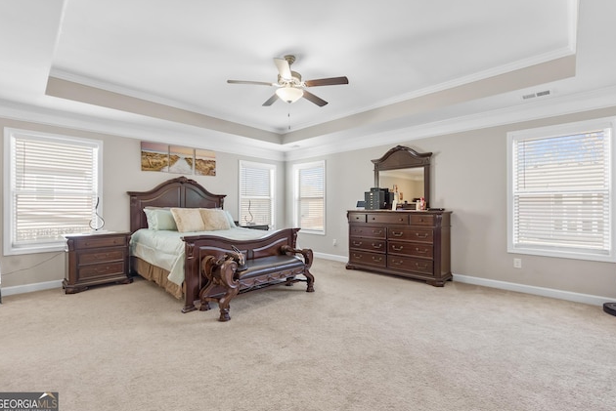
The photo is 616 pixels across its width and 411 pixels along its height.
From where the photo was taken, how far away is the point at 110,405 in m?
1.71

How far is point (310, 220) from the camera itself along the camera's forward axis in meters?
6.72

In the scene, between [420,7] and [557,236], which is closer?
[420,7]

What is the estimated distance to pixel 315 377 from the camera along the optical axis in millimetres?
1997

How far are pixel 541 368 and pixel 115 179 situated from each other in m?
5.63

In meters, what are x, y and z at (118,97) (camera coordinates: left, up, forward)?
(2.60, 1.49, 4.02)

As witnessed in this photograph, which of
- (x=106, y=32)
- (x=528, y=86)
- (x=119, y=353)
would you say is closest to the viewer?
(x=119, y=353)

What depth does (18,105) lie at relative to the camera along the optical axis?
379 cm

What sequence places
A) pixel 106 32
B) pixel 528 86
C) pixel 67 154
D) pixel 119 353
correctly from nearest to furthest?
1. pixel 119 353
2. pixel 106 32
3. pixel 528 86
4. pixel 67 154

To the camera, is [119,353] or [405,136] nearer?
[119,353]

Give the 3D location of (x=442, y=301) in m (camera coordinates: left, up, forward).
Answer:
(-1.65, -1.18, 3.59)

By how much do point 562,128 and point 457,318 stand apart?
2790 millimetres

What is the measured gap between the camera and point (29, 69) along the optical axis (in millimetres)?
2889

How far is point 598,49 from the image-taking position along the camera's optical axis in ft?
8.13

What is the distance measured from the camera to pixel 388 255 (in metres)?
4.78

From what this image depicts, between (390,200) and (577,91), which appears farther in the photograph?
(390,200)

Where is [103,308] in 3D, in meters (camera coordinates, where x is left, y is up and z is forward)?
(2.29, -1.16, 3.28)

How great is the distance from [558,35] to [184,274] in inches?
175

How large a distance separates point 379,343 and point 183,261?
218 centimetres

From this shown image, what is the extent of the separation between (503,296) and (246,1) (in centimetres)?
436

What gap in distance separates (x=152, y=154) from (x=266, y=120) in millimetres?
2092

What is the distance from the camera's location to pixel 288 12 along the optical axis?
2462mm

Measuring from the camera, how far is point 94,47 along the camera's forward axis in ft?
9.78
